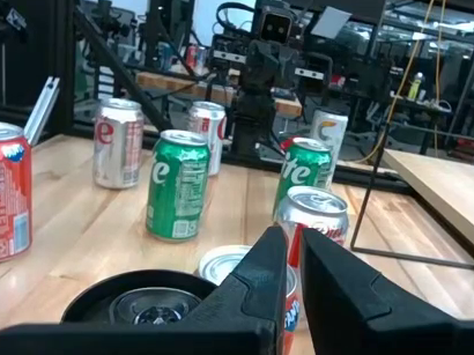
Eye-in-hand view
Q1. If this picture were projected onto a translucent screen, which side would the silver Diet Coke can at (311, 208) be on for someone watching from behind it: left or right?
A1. Left.

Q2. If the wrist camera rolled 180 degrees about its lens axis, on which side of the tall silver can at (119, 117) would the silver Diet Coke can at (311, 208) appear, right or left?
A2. Left.

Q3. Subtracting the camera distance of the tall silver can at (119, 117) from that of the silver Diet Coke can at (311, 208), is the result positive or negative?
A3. Negative.

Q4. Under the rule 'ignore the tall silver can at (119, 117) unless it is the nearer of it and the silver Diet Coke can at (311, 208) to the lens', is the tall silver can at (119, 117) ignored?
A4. Yes.

